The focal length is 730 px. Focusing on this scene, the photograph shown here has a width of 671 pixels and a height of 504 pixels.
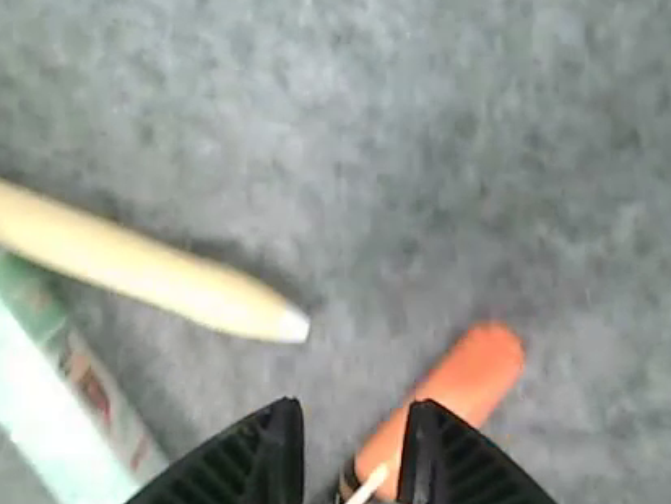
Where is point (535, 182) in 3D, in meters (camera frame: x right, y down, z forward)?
(0.038, -0.013, 0.138)

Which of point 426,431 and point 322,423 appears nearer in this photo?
point 426,431

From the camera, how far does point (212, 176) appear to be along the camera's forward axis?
14.0 cm

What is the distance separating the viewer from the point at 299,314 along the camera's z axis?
5.69 inches

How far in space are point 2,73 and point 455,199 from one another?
0.085 meters

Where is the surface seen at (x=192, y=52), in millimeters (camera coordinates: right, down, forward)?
(-25, -35, 135)

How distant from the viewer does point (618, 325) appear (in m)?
0.145

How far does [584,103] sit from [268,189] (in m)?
0.060

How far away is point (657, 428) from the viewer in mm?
151

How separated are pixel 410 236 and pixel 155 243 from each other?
48mm

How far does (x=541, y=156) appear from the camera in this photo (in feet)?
0.448

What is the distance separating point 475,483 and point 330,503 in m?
0.062

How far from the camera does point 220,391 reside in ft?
0.501

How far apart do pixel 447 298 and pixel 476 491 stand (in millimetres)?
49

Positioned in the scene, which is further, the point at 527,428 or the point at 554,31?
the point at 527,428

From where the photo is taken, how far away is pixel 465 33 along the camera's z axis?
13.1cm

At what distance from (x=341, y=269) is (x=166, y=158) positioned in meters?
0.039

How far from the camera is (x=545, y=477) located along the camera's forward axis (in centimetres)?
15.5

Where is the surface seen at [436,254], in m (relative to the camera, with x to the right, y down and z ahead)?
(0.020, 0.000, 0.142)

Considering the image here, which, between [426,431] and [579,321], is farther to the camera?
[579,321]

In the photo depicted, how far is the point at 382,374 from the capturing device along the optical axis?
0.150 meters
